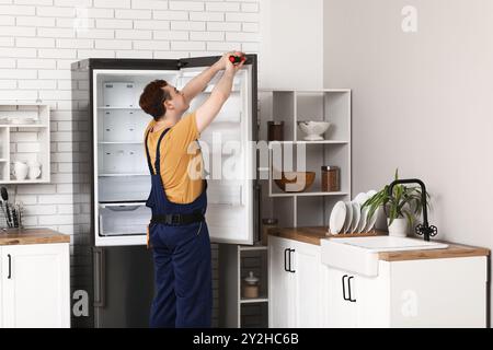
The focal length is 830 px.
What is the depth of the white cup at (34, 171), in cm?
553.9
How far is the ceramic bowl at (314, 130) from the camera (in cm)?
580.5
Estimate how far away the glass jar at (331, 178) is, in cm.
589.1
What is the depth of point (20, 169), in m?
5.48
